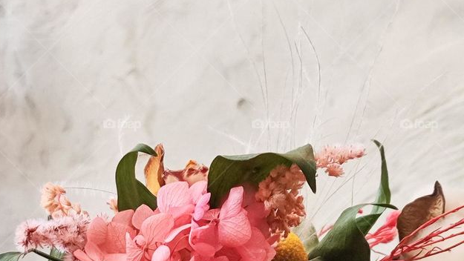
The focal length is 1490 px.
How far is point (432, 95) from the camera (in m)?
1.052
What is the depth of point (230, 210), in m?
0.681
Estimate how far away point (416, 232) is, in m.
0.714
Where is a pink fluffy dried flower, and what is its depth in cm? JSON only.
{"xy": [283, 198], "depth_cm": 68.5}
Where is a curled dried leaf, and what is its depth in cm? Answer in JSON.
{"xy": [168, 175], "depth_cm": 72.6}
